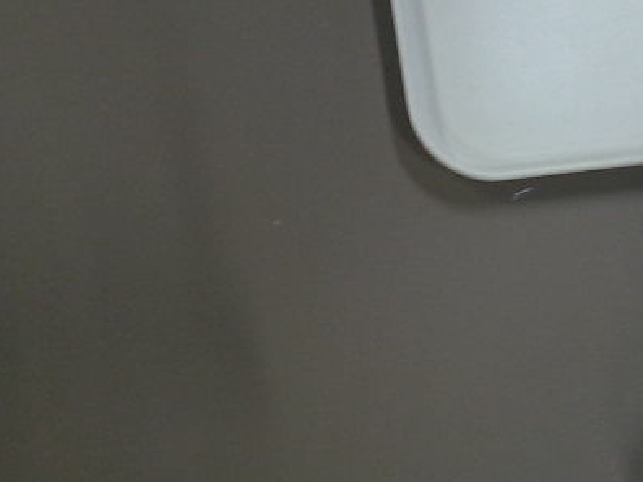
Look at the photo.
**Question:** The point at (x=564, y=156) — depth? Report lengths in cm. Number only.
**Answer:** 31.6

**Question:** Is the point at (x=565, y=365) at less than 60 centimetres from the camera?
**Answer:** yep

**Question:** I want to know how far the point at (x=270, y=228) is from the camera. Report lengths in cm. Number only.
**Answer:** 31.4

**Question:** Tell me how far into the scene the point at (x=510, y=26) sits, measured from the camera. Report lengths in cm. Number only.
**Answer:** 32.8

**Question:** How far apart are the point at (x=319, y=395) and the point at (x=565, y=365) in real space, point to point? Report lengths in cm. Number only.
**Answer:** 10.2

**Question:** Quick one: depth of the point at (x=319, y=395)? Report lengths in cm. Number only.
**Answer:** 30.0

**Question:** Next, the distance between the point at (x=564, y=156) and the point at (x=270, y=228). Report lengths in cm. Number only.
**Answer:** 12.7

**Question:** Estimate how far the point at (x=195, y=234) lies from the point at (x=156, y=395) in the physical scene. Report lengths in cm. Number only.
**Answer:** 6.6

